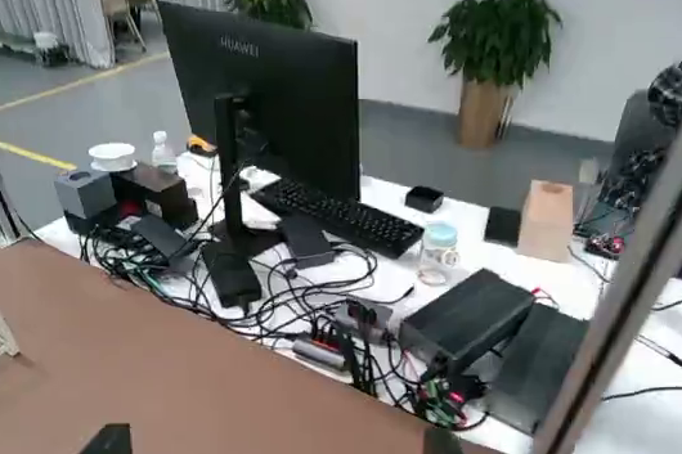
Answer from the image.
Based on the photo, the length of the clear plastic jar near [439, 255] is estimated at 12.7 centimeters.
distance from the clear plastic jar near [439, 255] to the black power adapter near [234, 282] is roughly 40.7 centimeters
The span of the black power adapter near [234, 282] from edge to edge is 7.8 centimeters.
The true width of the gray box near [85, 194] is 12.0 centimeters.
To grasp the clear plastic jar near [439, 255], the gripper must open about 7.5 centimeters.
